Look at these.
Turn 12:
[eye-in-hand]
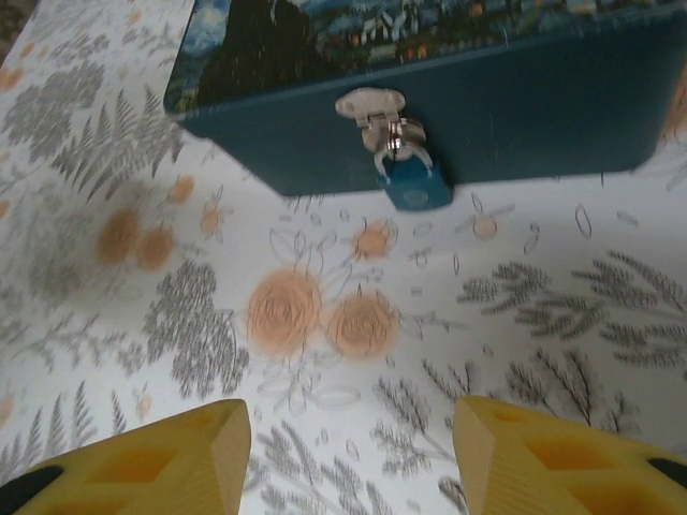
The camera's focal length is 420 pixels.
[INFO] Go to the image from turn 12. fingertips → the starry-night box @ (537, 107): 10.4 cm
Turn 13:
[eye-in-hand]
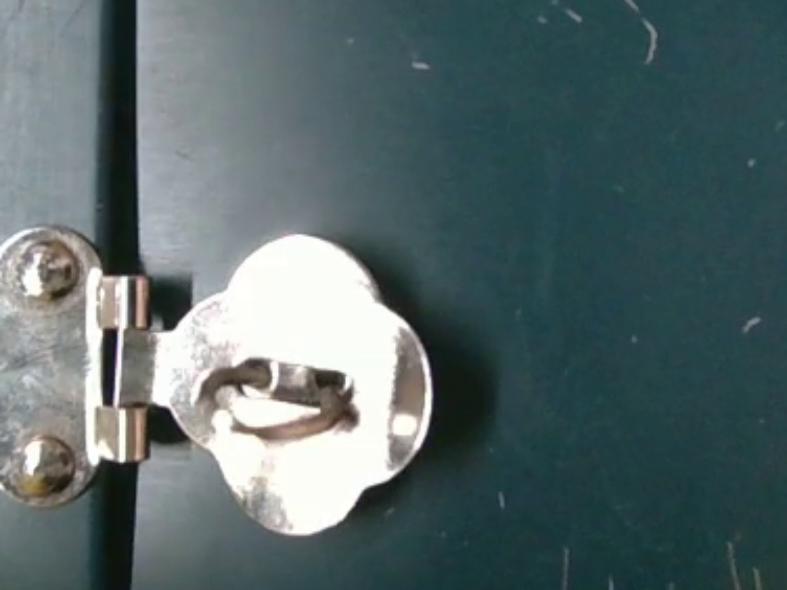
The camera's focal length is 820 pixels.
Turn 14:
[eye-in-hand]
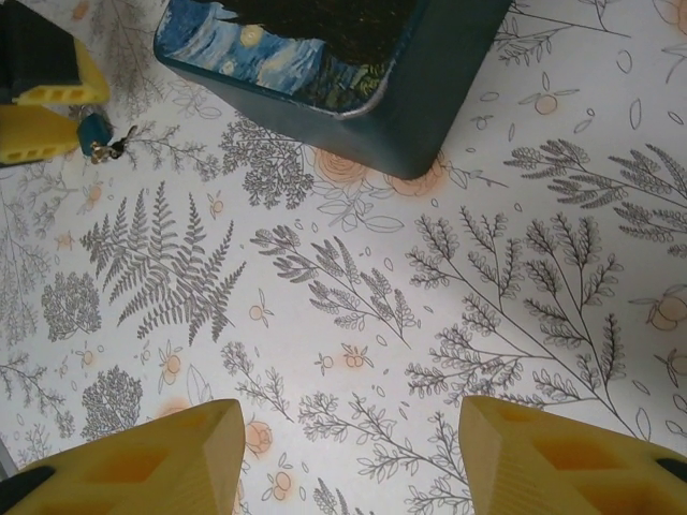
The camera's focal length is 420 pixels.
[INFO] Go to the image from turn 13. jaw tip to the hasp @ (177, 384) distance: 4.0 cm
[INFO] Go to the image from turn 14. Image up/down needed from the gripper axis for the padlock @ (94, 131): Up
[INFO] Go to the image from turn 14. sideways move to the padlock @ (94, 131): 18.3 cm left
